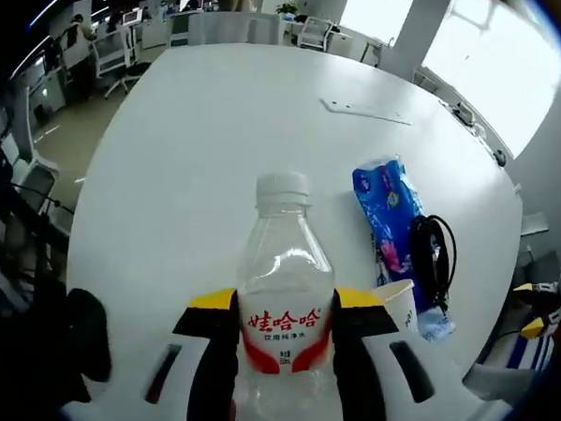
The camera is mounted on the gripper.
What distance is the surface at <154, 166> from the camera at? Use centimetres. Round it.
22 cm
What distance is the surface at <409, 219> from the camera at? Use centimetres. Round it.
20 cm
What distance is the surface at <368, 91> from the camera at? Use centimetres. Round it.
50 cm
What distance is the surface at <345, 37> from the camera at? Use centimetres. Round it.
215 cm
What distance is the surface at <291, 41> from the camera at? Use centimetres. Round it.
232 cm
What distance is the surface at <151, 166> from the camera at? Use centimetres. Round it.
22 cm
